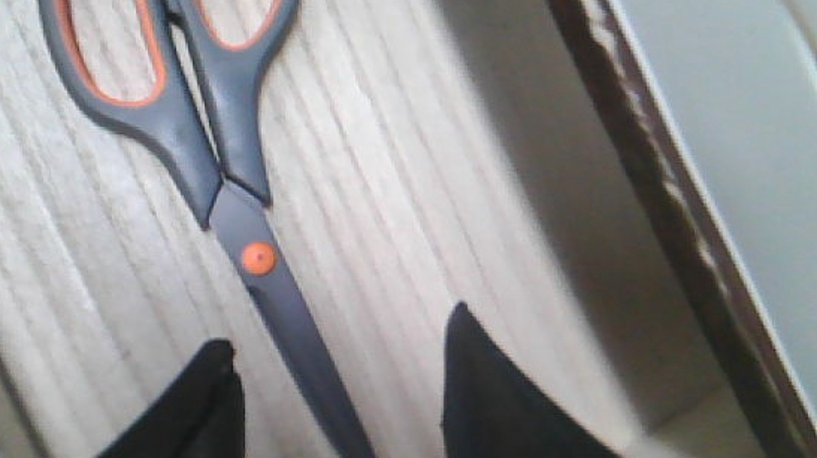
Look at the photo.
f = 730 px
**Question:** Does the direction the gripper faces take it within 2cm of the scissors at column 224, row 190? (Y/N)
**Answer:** N

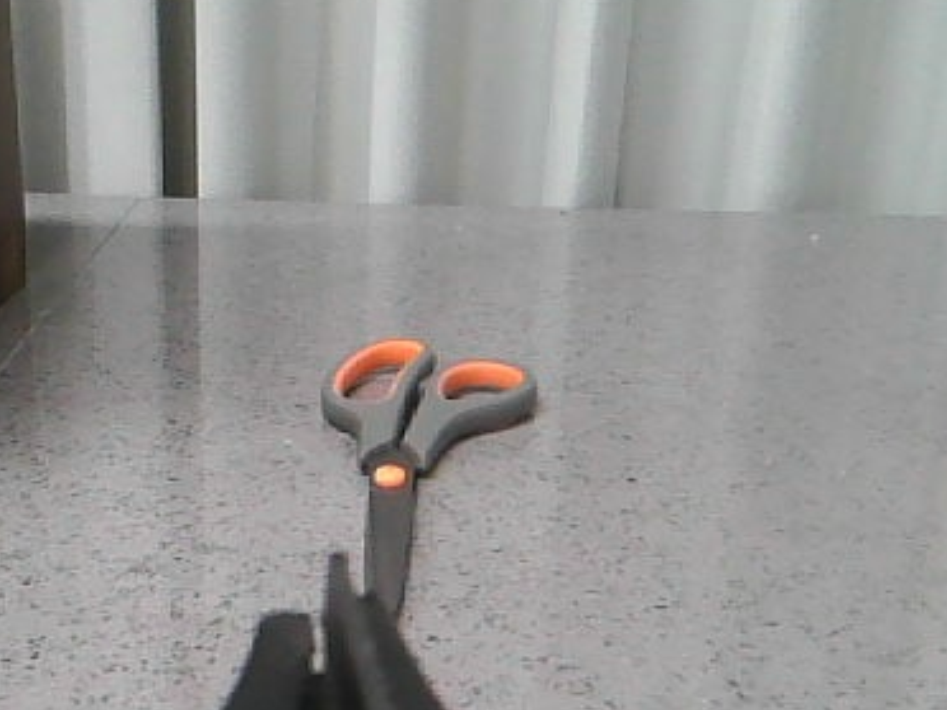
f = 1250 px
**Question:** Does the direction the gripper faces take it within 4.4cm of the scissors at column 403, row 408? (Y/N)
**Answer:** N

